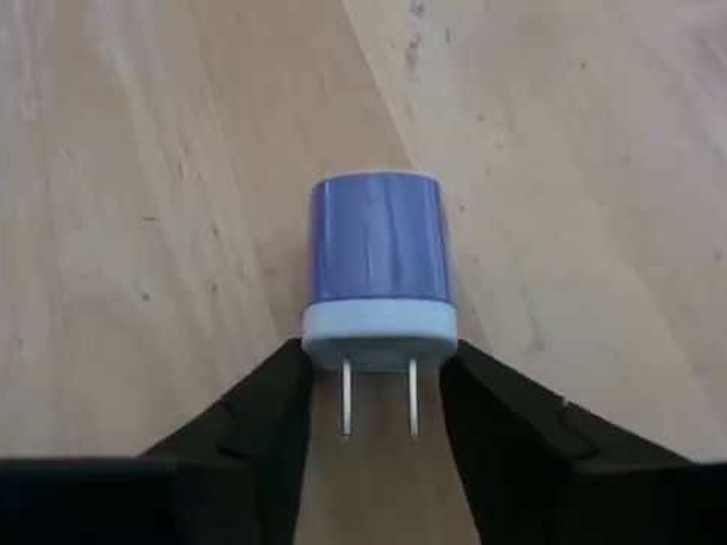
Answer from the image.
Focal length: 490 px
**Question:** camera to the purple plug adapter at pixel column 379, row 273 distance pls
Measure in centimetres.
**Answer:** about 8.6 centimetres

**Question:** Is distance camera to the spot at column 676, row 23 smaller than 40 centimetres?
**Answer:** yes

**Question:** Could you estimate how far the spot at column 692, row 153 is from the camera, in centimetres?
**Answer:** about 14.1 centimetres

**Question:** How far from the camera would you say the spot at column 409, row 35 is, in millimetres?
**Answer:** about 139 millimetres

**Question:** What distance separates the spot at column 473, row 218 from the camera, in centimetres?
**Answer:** about 12.3 centimetres

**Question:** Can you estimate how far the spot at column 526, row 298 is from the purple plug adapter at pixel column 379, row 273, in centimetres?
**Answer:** about 4.8 centimetres

